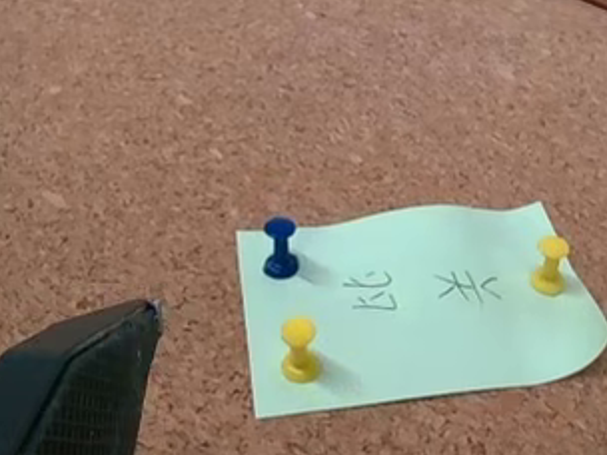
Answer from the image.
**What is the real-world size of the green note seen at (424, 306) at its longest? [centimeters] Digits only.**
7.5

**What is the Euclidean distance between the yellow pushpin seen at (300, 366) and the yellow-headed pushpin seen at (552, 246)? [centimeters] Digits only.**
6.0

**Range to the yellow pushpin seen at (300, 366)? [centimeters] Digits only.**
15.3

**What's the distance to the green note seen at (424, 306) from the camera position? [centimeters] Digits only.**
16.7

